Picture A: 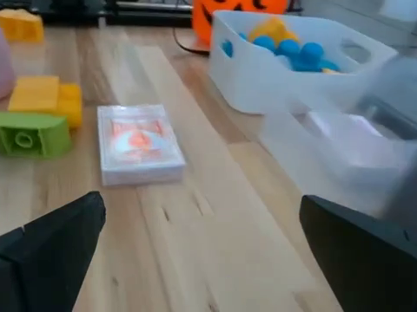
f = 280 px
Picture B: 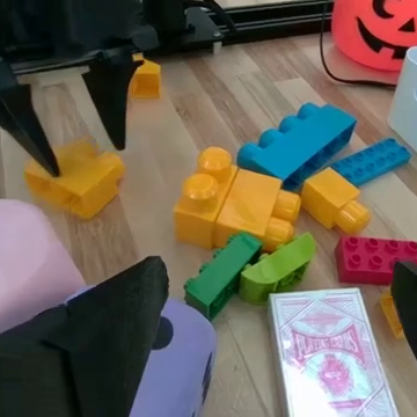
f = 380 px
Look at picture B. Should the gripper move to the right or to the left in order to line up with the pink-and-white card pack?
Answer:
Right.
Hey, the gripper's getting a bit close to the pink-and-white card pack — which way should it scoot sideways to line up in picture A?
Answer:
Left.
